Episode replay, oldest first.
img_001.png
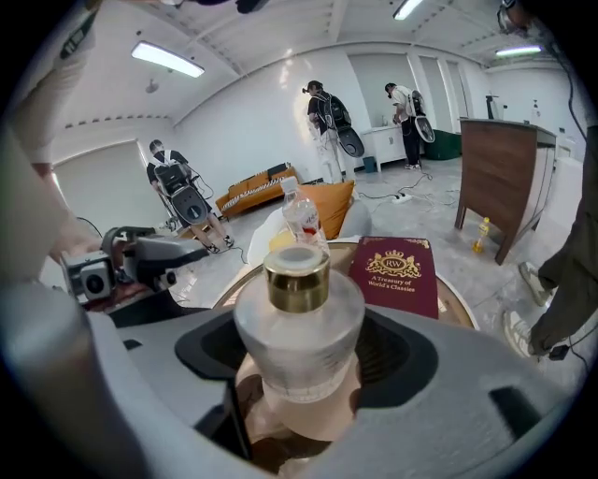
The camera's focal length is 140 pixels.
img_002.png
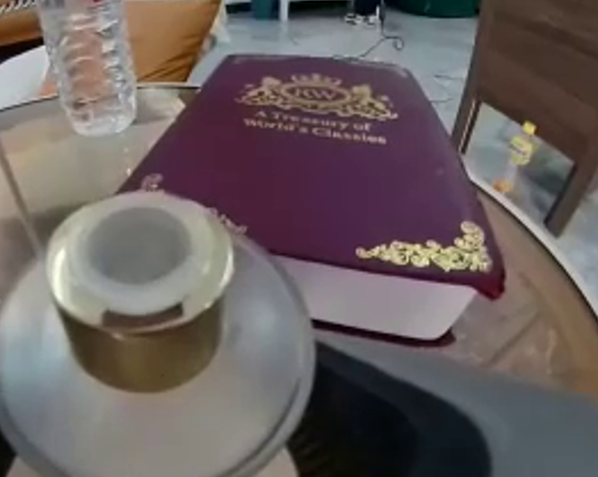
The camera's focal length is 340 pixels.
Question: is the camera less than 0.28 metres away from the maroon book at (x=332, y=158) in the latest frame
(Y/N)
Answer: Y

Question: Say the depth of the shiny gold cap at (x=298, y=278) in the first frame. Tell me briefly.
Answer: 0.06 metres, roughly.

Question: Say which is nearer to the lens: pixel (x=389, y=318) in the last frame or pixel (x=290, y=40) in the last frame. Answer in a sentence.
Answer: It looks like pixel (x=389, y=318) in the last frame is nearer.

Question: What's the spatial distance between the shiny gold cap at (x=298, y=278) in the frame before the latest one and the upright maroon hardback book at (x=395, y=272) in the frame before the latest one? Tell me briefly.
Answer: Roughly 0.24 metres in a straight line.

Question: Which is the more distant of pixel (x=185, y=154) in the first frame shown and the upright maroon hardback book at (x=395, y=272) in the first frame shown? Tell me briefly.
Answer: Pixel (x=185, y=154) in the first frame shown, by depth.

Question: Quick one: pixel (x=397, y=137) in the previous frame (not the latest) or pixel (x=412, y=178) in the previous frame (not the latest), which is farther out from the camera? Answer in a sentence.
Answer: Pixel (x=397, y=137) in the previous frame (not the latest) is more distant.

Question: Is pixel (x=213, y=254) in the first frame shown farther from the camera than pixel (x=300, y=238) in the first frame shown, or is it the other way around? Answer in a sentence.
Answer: Pixel (x=213, y=254) in the first frame shown is deeper.

